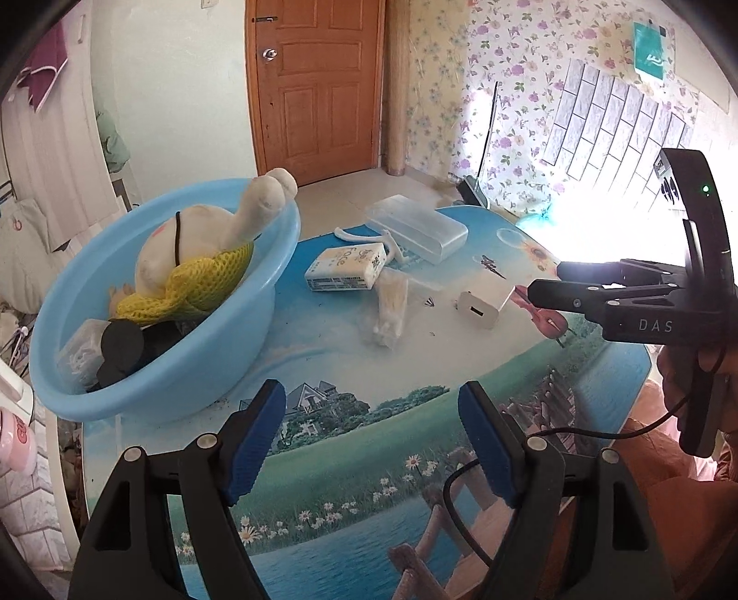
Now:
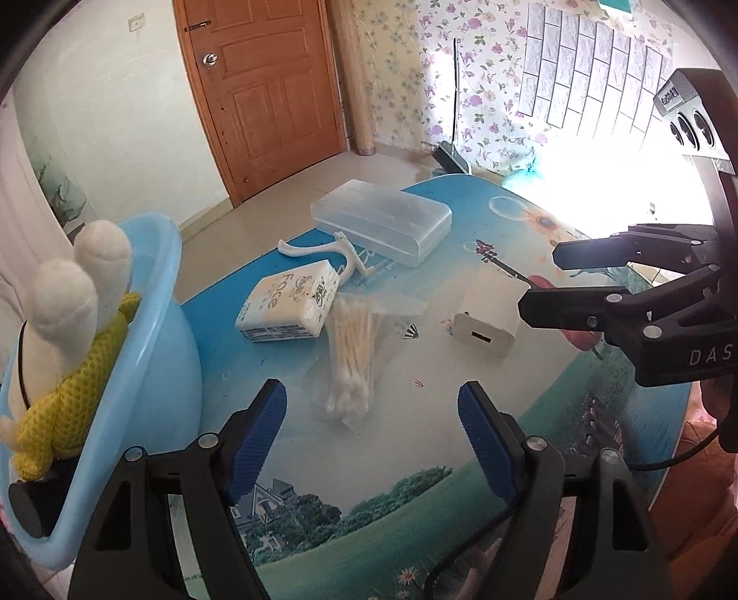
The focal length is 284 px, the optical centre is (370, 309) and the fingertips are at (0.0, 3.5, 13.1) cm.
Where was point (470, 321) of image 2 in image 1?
[471, 298]
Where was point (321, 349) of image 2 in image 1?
[366, 301]
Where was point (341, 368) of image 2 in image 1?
[385, 308]
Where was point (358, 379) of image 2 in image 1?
[396, 316]
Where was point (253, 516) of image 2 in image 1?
[299, 407]
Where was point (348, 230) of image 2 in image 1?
[391, 229]
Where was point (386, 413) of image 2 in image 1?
[408, 347]
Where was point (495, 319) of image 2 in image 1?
[489, 300]
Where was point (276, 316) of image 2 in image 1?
[344, 270]
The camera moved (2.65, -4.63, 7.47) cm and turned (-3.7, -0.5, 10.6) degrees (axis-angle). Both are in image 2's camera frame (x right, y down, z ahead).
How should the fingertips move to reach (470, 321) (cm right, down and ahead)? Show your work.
In image 1: (471, 298)
Lens distortion: small
Without the rotation = (471, 298) rotated by (3.7, 0.5, -10.6) degrees = (469, 261)
Disparity in y = 261 − 321 = -60 px
Pixels from centre = 261 − 309 = -48 px
Depth = (focal length × move down − pixels from centre × move ahead) / disparity = (284 × (-4.63) − (-48) × 7.47) / (-60) = (-1314.92 − (-358.56)) / (-60) = -956.36 / (-60) = 15.9 cm
Right of the camera ≈ 5.8 cm
Down from the camera ≈ 0.7 cm
Offset = (right, down, depth) − fingertips = (5.8, 0.7, 15.9) − (0.0, 3.5, 13.1) = (5.8, -2.8, 2.8) cm
Would closing now pinch that exact spot? no
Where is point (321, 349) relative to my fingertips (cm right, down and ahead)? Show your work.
In image 1: (366, 301)
Lens distortion: small
Without the rotation = (366, 301) rotated by (3.7, 0.5, -10.6) degrees = (365, 283)
Disparity in y = 283 − 349 = -66 px
Pixels from centre = 283 − 309 = -26 px
Depth = (focal length × move down − pixels from centre × move ahead) / disparity = (284 × (-4.63) − (-26) × 7.47) / (-66) = (-1314.92 − (-194.22)) / (-66) = -1120.7 / (-66) = 17.0 cm
Right of the camera = (x − centre x) × depth / focal length = (321 − 370) × 17.0 / 284 = -2.9 cm
Down from the camera = (y − centre y) × depth / focal length = (349 − 309) × 17.0 / 284 = 2.4 cm
Offset = (right, down, depth) − fingertips = (-2.9, 2.4, 17.0) − (0.0, 3.5, 13.1) = (-2.9, -1.1, 3.9) cm
Would closing now pinch that exact spot? no
